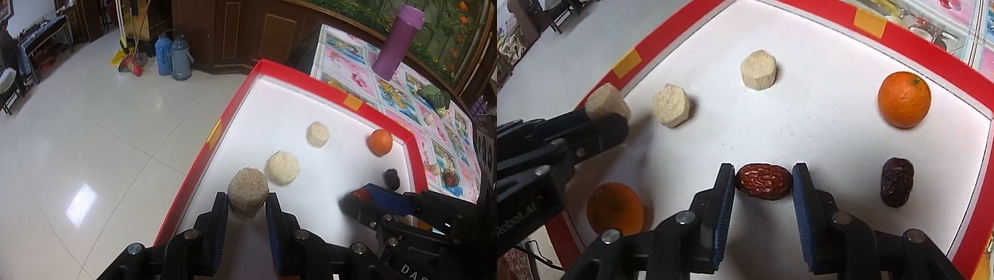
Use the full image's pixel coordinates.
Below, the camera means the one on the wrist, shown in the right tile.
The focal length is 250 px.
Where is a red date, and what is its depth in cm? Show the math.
Location: (762, 180)
Opposite edges: (760, 199), (767, 163)
Size in the image = √((767 − 760)² + (199 − 163)²) = 37 px
Actual size ≈ 1.8 cm
Distance = focal length × actual size ÷ size in the image = 250 × 1.8 ÷ 37 = 12.2 cm
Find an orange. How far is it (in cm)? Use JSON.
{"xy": [905, 99], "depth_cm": 11.9}
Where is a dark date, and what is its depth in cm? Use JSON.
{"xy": [897, 181], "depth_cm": 10.8}
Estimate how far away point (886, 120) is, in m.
0.141
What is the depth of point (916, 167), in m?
0.123
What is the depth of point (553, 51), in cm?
208.8
